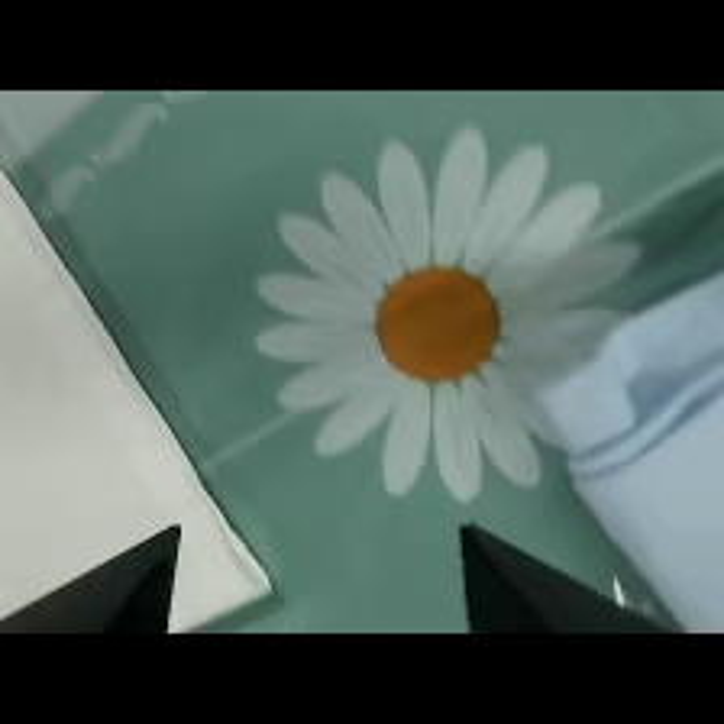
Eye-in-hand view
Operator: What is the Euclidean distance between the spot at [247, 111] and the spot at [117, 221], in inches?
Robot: 2.5 in
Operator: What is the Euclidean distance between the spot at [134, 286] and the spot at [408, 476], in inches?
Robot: 5.0 in
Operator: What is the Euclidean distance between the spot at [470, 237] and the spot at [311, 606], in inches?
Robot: 6.1 in
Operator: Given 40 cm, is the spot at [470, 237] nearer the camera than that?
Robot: yes
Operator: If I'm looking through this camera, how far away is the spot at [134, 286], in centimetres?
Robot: 28.4 cm
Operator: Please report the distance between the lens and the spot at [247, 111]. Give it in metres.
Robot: 0.256 m
